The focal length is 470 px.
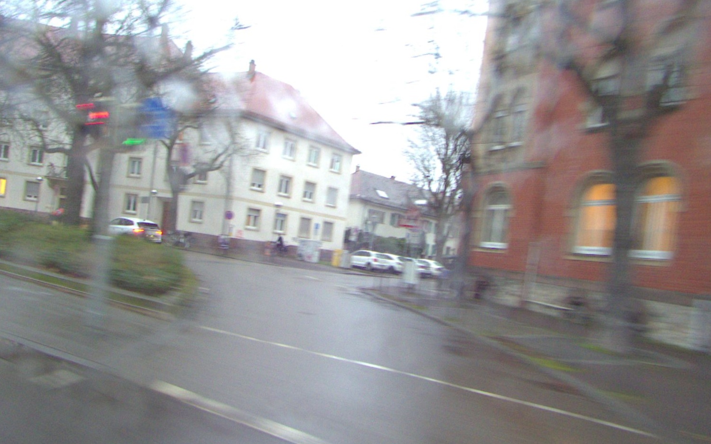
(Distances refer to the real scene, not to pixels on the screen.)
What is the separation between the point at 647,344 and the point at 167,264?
11.9 m

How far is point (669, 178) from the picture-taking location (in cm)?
1390

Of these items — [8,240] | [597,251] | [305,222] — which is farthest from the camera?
[305,222]

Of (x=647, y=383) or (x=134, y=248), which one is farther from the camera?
(x=134, y=248)

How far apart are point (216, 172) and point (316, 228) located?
29.2ft

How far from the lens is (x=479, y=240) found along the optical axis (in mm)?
20438

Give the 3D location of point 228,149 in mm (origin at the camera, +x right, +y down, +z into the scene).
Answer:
(-9918, -5416, 36420)

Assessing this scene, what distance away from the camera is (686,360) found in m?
10.0

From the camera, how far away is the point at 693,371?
8.80 metres

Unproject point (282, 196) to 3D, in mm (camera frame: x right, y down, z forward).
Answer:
(-6102, -2009, 38845)

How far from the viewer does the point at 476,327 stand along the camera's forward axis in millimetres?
11775

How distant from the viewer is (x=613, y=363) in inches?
346

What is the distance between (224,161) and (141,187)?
8365 mm

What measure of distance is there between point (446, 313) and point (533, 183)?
7.09 metres

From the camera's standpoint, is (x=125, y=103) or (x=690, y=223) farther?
(x=690, y=223)

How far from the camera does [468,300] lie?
19.2m

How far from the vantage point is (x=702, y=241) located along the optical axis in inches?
479

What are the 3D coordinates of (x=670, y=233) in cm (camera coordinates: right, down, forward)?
(819, 32, 1295)

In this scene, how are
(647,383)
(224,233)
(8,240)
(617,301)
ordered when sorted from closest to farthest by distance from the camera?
(647,383)
(617,301)
(8,240)
(224,233)

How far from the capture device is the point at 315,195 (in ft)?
136

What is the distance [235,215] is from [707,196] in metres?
29.5

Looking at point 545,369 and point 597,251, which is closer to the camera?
point 545,369

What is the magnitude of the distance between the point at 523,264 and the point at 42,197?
3997cm
